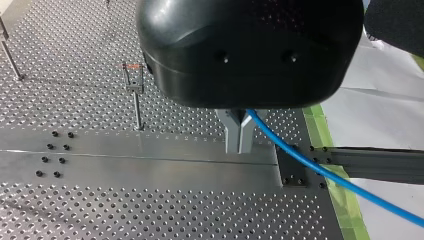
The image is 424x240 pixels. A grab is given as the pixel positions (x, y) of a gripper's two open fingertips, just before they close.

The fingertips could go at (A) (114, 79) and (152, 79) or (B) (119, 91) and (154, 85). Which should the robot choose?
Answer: A

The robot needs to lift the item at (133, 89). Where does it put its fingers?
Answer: [[118, 78], [148, 75]]

